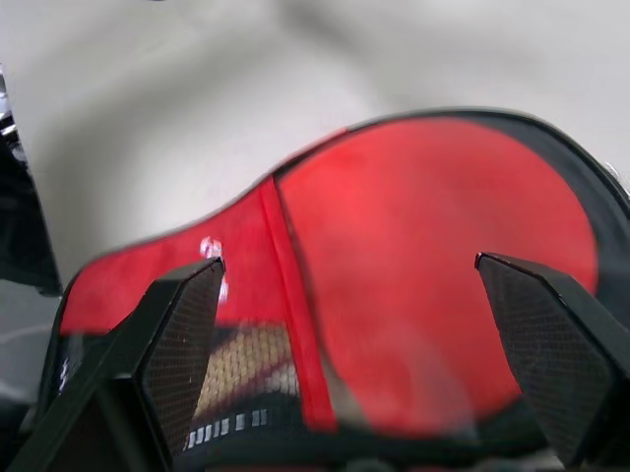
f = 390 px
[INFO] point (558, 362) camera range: 0.070m
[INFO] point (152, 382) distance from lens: 0.061m
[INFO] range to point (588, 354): 0.062m
